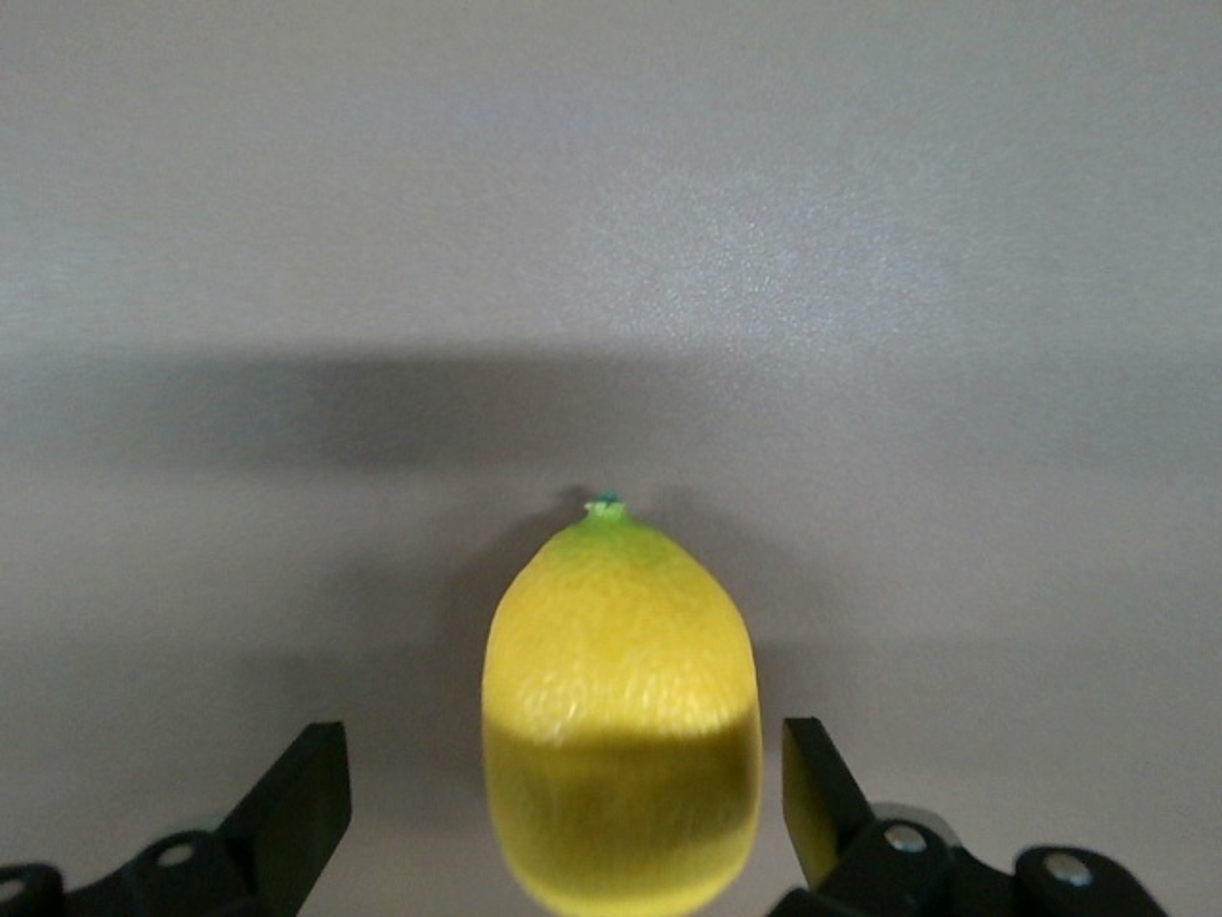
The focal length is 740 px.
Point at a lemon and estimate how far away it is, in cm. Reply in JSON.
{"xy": [621, 696], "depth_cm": 13.2}
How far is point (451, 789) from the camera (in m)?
0.189
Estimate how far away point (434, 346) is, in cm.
17.1
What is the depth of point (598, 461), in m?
0.175
